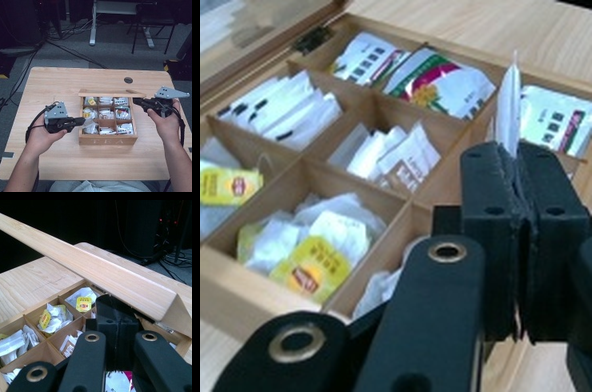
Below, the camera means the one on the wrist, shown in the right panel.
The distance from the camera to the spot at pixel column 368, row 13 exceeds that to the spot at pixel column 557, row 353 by 11.3 in.
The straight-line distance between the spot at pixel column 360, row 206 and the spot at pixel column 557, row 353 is 5.3 in.
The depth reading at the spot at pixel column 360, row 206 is 9.4 in.
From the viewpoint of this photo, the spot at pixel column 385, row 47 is 13.3 in away.
